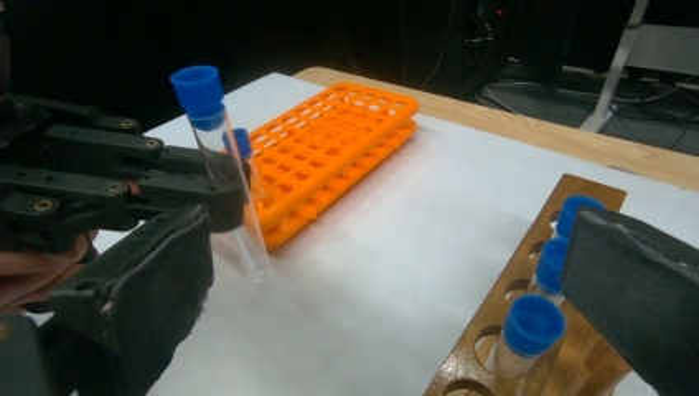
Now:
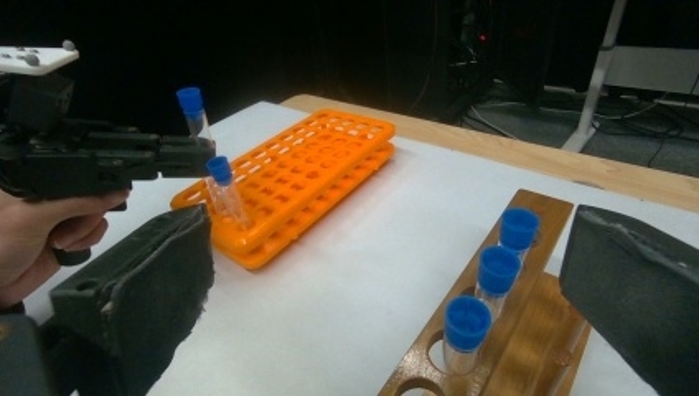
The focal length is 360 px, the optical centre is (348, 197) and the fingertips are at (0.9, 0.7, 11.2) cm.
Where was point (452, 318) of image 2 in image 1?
[519, 320]
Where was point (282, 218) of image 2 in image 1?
[301, 197]
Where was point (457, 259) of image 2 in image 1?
[486, 245]
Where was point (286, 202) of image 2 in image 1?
[304, 179]
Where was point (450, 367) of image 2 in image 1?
[501, 368]
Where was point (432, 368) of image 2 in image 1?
[482, 370]
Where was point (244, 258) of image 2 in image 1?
[262, 236]
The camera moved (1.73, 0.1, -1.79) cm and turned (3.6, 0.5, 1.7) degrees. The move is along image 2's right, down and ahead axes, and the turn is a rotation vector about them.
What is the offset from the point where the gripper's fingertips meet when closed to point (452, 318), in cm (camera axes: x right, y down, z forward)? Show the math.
In image 1: (519, 320)
Lens distortion: small
Without the rotation = (519, 320) rotated by (-3.6, -0.5, -1.7) degrees = (523, 340)
Shift in x = 523 − 452 = 71 px
Pixels from centre = 523 − 348 = 175 px
Depth = (focal length × move right − pixels from centre × move ahead) ÷ shift = (360 × 1.73 − 175 × (-1.79)) ÷ 71 = (622.8 − (-313.25)) ÷ 71 = 936.05 ÷ 71 = 13.2 cm
Right of the camera = (x − centre x) × depth ÷ focal length = (452 − 348) × 13.2 ÷ 360 = 3.8 cm
Down from the camera = (y − centre y) × depth ÷ focal length = (318 − 197) × 13.2 ÷ 360 = 4.4 cm
Offset = (right, down, depth) − fingertips = (3.8, 4.4, 13.2) − (0.9, 0.7, 11.2) = (2.9, 3.7, 2.0) cm
Is that point where the fingertips would close? no
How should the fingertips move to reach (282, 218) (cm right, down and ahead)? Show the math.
In image 1: (301, 197)
Lens distortion: small
Without the rotation = (301, 197) rotated by (-3.6, -0.5, -1.7) degrees = (298, 221)
Shift in x = 298 − 282 = 16 px
Pixels from centre = 298 − 348 = -50 px
Depth = (focal length × move right − pixels from centre × move ahead) ÷ shift = (360 × 1.73 − (-50) × (-1.79)) ÷ 16 = (622.8 − 89.5) ÷ 16 = 533.3 ÷ 16 = 33.3 cm
Right of the camera = (x − centre x) × depth ÷ focal length = (282 − 348) × 33.3 ÷ 360 = -6.1 cm
Down from the camera = (y − centre y) × depth ÷ focal length = (218 − 197) × 33.3 ÷ 360 = 1.9 cm
Offset = (right, down, depth) − fingertips = (-6.1, 1.9, 33.3) − (0.9, 0.7, 11.2) = (-7.0, 1.2, 22.1) cm
Is that point where the fingertips would close? no
